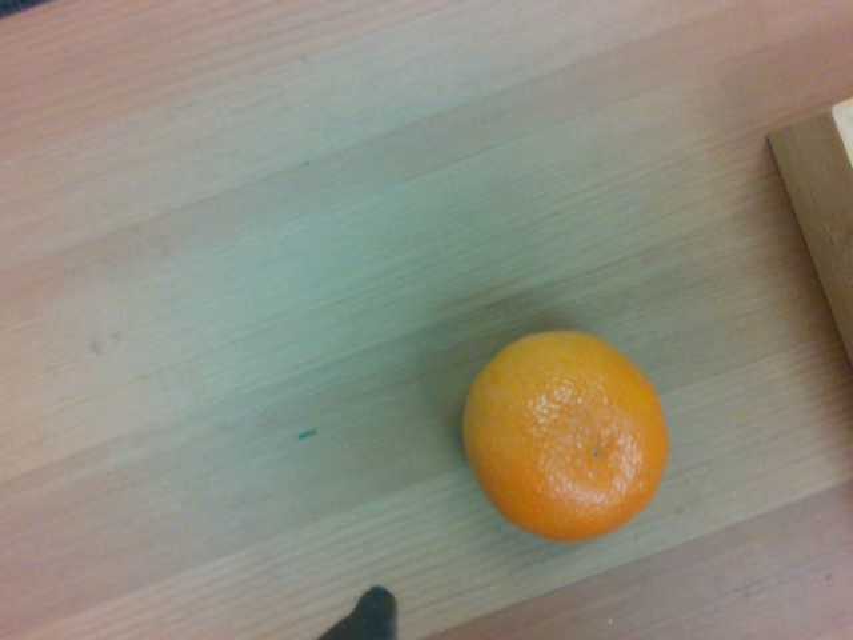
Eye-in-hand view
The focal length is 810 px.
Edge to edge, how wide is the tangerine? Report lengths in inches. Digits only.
1.9

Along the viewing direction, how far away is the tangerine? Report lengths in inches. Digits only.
7.5

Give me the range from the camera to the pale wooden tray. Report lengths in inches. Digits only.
8.7

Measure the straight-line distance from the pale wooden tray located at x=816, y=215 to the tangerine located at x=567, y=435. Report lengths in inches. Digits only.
3.8

